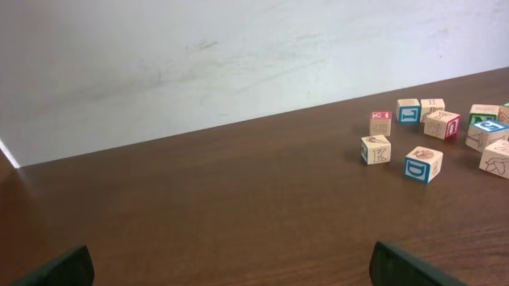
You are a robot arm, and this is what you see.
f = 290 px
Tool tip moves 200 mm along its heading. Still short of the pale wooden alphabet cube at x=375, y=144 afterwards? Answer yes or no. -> Yes
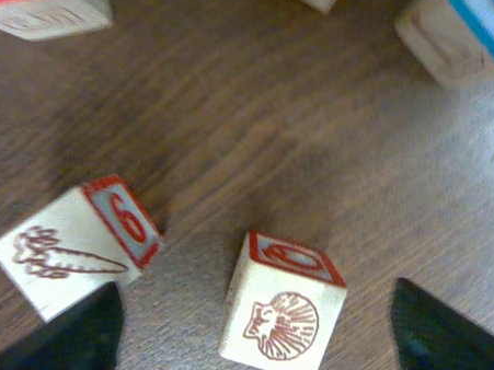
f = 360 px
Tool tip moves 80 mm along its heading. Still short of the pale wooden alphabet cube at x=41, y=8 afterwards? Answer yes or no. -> No
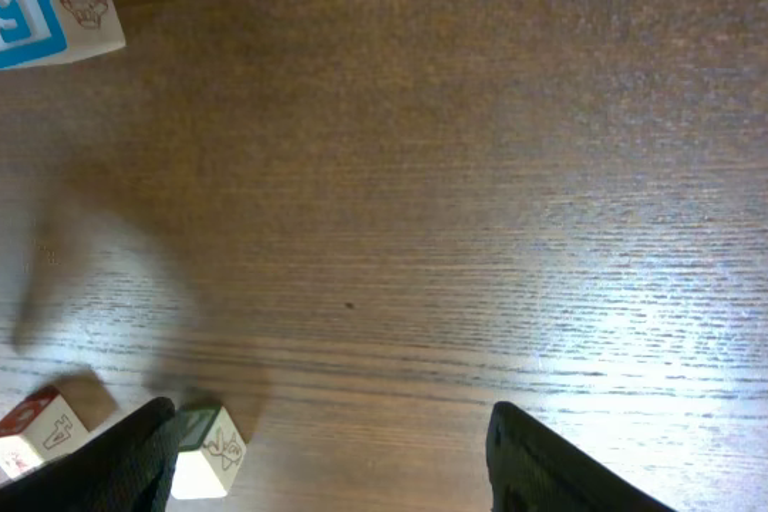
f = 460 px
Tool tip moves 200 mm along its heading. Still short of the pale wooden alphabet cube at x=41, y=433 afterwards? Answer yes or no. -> No
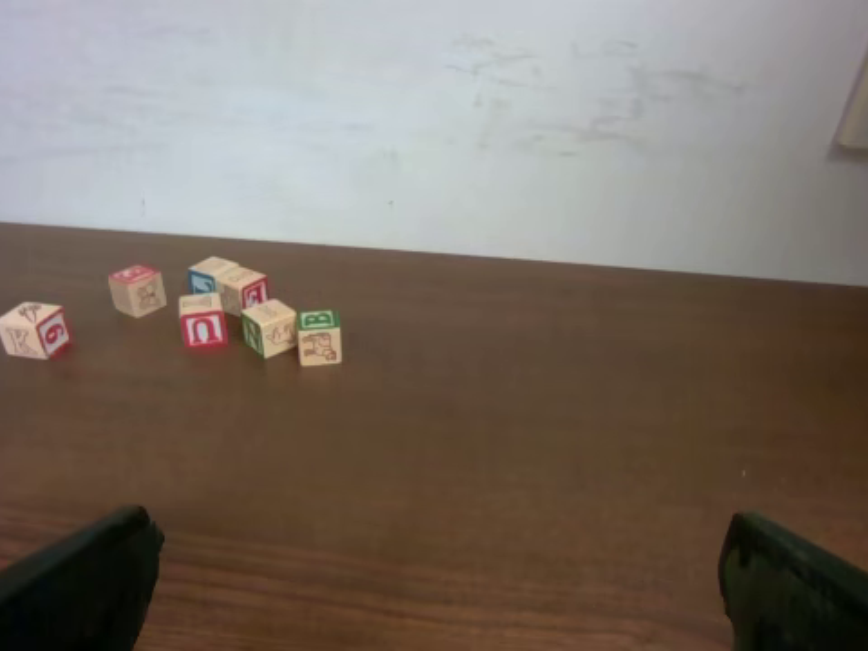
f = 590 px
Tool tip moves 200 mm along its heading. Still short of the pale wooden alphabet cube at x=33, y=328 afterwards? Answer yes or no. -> Yes
